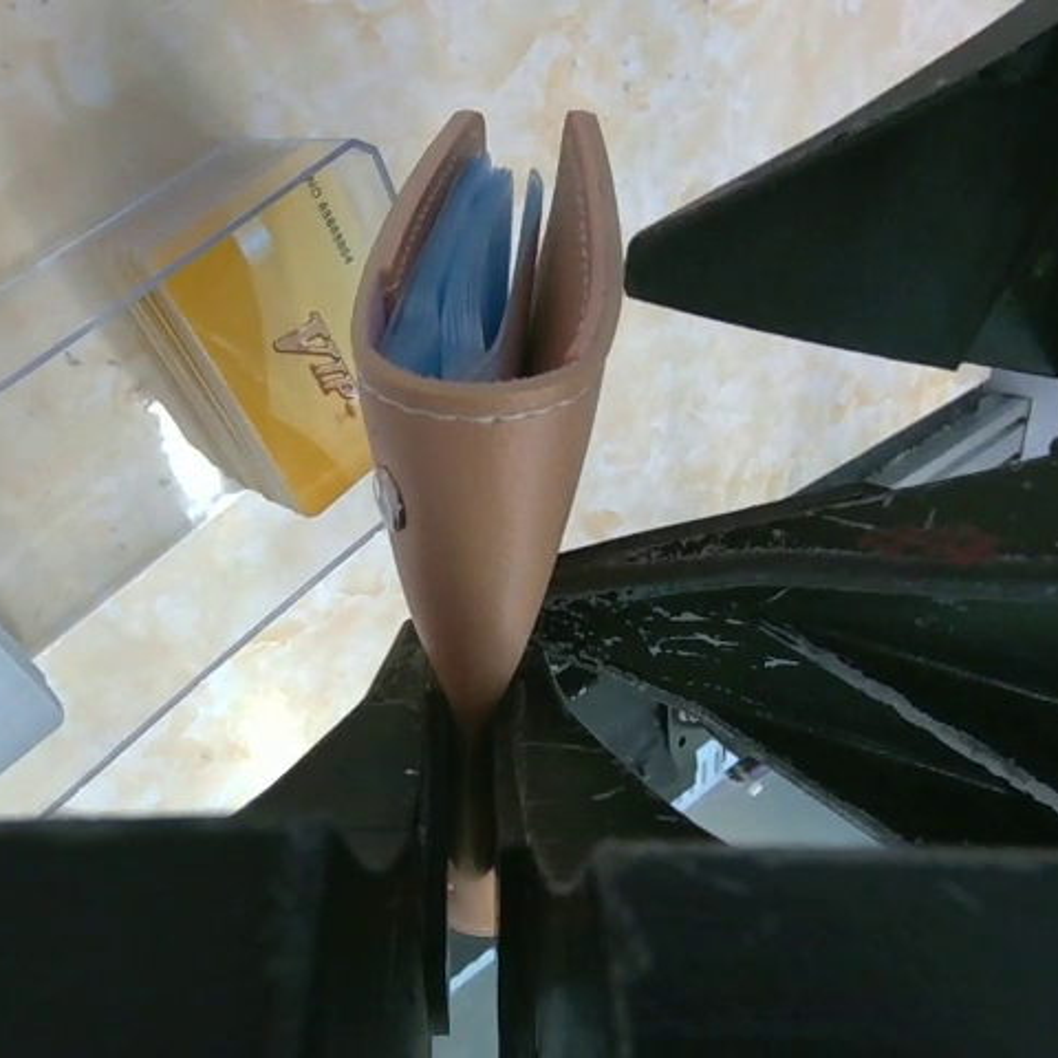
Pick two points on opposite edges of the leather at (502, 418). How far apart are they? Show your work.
Actual span ≈ 2.2 cm
Edges: (360, 385), (588, 438)
Span in the image = √((588 − 360)² + (438 − 385)²) = 234 px
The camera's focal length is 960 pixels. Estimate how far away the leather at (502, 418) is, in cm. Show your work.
Distance = focal length × actual span / span in the image = 960 × 2.2 / 234 = 9.0 cm
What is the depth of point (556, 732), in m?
0.098
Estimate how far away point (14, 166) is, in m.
0.236
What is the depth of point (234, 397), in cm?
24.6
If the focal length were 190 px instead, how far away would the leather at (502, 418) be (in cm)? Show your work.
Distance = focal length × actual span / span in the image = 190 × 2.2 / 234 = 1.8 cm
